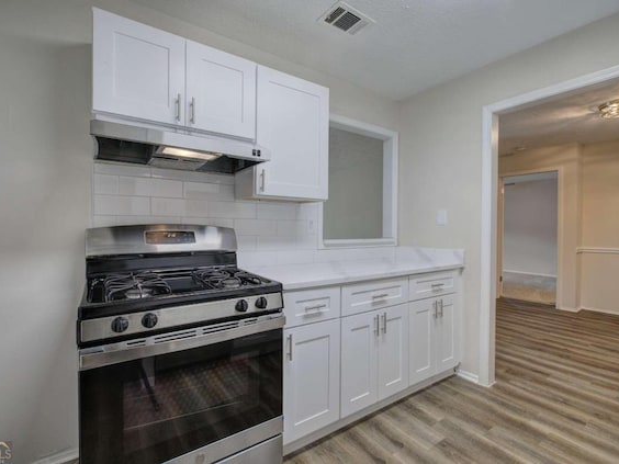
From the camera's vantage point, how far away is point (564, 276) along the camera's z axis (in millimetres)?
4910

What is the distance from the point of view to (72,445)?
156 centimetres

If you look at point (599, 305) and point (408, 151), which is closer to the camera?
point (408, 151)

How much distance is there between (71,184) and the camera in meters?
1.58

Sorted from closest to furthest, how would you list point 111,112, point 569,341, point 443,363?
1. point 111,112
2. point 443,363
3. point 569,341

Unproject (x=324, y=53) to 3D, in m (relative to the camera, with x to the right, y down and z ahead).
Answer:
(0.11, -1.32, 2.30)

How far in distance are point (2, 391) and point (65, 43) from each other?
177cm

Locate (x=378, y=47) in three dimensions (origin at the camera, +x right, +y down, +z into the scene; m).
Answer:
(0.49, -1.32, 2.24)

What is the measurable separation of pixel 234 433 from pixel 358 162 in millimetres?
2462

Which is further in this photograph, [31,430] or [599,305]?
[599,305]

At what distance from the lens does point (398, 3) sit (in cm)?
180

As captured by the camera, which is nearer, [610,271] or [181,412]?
[181,412]

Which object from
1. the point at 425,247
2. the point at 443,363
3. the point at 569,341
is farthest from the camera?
the point at 569,341

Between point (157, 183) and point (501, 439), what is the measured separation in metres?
2.52

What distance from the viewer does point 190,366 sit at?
1.24 meters

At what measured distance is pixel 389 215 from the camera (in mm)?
3181

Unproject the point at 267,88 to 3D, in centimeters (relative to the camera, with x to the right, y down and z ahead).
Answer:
(-26, -88, 189)

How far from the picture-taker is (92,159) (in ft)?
5.33

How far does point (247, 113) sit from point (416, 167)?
188 cm

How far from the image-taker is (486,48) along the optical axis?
231 cm

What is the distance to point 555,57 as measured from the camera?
7.21 feet

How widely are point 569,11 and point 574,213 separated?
4.02 m

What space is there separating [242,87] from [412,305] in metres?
1.84
